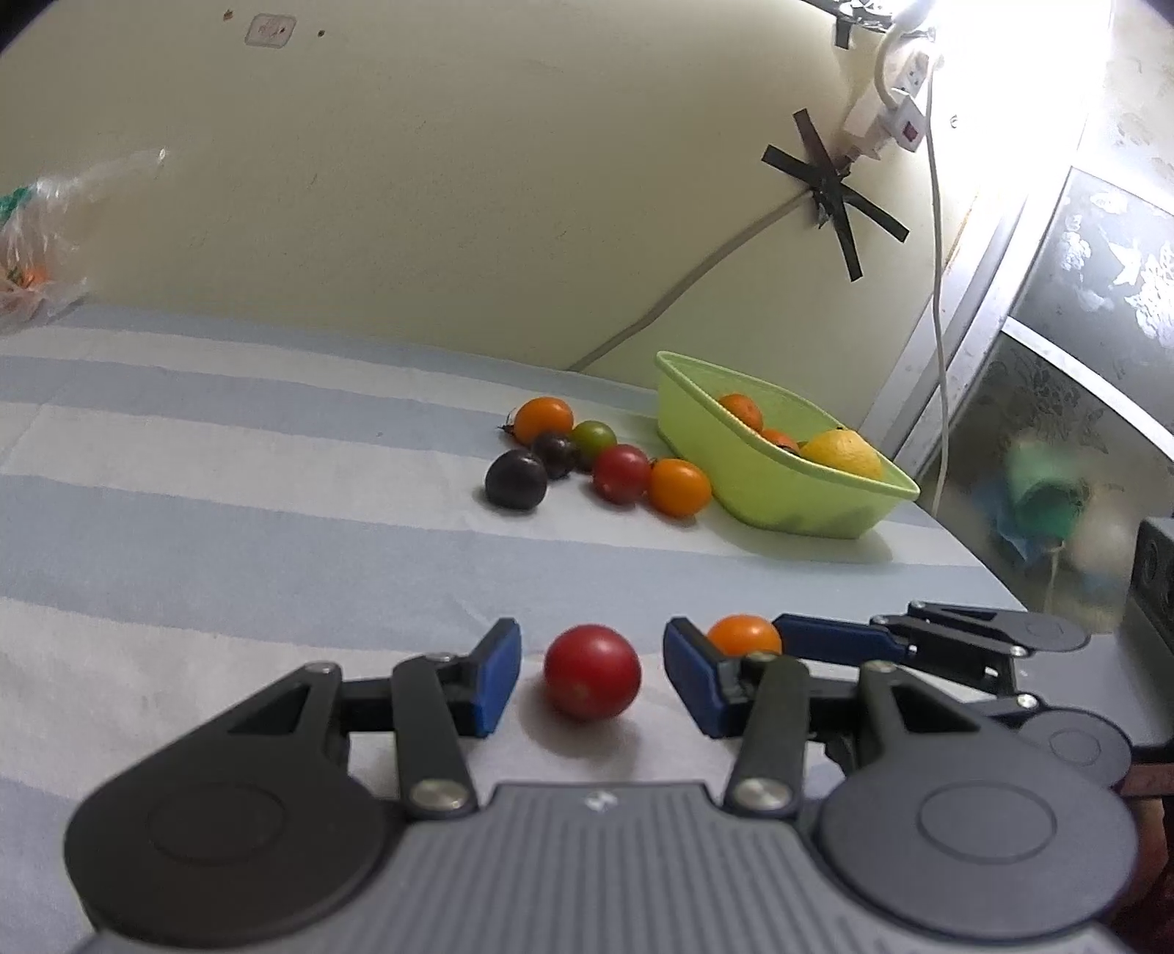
Moving the lemon and the red tomato located at (588,667) only sideways so that one eclipses the other as seen from the camera, which does the eclipsing, the lemon or the red tomato located at (588,667)?
a: the lemon
b: the red tomato
Answer:
b: the red tomato
If the lemon is towed to the left on screen, is it being pulled toward the red tomato located at (588,667)?
a: no
b: yes
Answer:
b: yes
If a scanner bar swept this photo starting at its right side, which would it pass over later, the lemon or the red tomato located at (588,667)?
a: the lemon
b: the red tomato
Answer:
b: the red tomato
If a scanner read this picture from top to bottom, which of the lemon or the red tomato located at (588,667) would get scanned last?
a: the lemon
b: the red tomato
Answer:
b: the red tomato
For someone facing the lens head-on, which arm, left or right, could reach the striped cloth located at (226,505) without crossing their body?
a: right
b: left
Answer:
a: right
